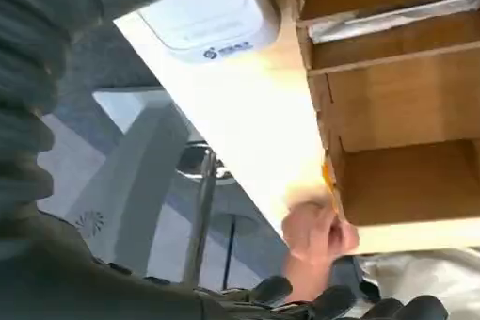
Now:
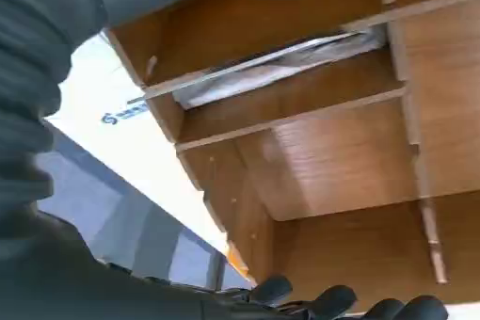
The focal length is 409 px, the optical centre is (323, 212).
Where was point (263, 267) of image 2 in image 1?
[340, 186]
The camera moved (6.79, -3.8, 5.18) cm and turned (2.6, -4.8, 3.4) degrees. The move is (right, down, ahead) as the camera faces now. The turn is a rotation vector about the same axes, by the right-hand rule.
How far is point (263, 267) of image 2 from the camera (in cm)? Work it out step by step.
In image 1: (340, 186)
Lens distortion: small
With the camera's turn undone = (340, 186) rotated by (-2.6, 4.8, -3.4) degrees = (373, 202)
Disparity in x = 373 - 263 = 110 px
Pixels from centre = 373 - 323 = 50 px
Depth = (focal length · move right - pixels from centre · move ahead) / disparity = (409 · 6.79 - 50 · 5.18) / 110 = (2777.11 - 259) / 110 = 2518.11 / 110 = 22.9 cm
